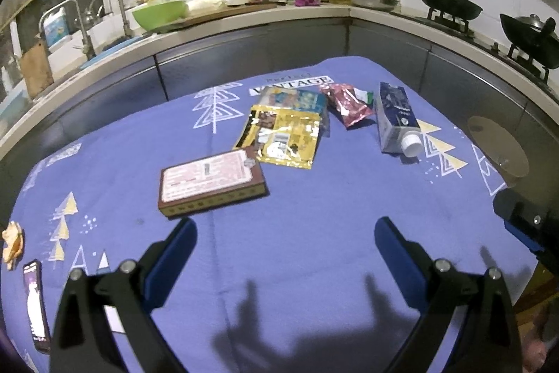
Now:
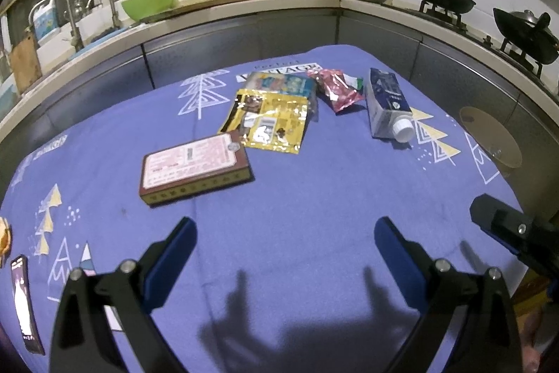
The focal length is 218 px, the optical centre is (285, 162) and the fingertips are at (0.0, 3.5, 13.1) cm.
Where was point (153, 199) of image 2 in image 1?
[171, 212]
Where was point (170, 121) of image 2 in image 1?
[185, 134]
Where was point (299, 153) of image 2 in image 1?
[312, 169]
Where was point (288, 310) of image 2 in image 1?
[297, 316]
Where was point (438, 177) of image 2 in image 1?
[445, 190]
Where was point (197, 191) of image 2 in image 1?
[214, 205]
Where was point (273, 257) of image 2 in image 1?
[285, 267]
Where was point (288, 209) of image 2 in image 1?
[300, 223]
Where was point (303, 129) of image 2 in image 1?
[315, 145]
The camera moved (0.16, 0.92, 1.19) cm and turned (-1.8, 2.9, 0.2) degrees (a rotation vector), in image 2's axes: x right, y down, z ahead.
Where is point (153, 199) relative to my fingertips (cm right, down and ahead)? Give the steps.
In image 1: (171, 212)
Lens distortion: too large to triangulate
Estimated depth ≈ 19.4 cm
Right of the camera ≈ -13.7 cm
Down from the camera ≈ 3.9 cm
Offset = (right, down, depth) - fingertips = (-13.7, 3.9, 19.4) - (0.0, 3.5, 13.1) = (-13.7, 0.4, 6.3) cm
Between the fingers? no
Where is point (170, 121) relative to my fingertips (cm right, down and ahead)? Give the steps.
In image 1: (185, 134)
Lens distortion: too large to triangulate
Estimated depth ≈ 30.0 cm
Right of the camera ≈ -17.8 cm
Down from the camera ≈ -6.2 cm
Offset = (right, down, depth) - fingertips = (-17.8, -6.2, 30.0) - (0.0, 3.5, 13.1) = (-17.8, -9.7, 16.9) cm
Between the fingers? no
